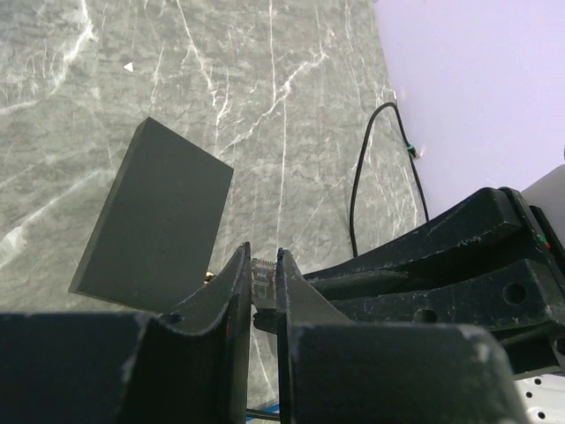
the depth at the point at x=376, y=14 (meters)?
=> Around 0.786m.
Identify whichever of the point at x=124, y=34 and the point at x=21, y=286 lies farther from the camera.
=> That's the point at x=124, y=34.
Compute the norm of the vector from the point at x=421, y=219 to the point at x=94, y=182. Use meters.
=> It comes to 0.645m.
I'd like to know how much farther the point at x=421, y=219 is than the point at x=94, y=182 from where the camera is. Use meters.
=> by 0.452m
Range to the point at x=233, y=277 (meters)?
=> It's roughly 0.105m from the lens.
